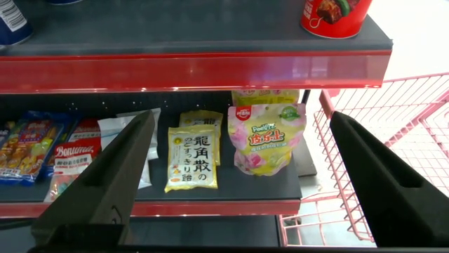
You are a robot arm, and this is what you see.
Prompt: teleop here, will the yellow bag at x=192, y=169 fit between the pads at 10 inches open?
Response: Yep.

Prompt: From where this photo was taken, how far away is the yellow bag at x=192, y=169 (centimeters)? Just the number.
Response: 61.5

